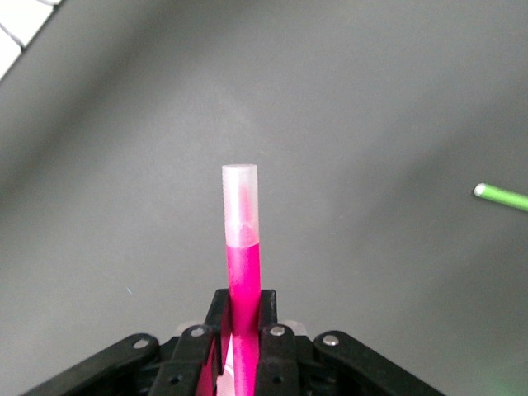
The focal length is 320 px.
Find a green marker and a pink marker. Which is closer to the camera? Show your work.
Green marker: at (487, 191), depth ≈ 43.8 cm
Pink marker: at (239, 177), depth ≈ 13.6 cm
Comparison: 13.6 < 43.8
Closer: pink marker
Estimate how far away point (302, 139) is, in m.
0.457
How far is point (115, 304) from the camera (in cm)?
52.3
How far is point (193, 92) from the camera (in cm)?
45.8
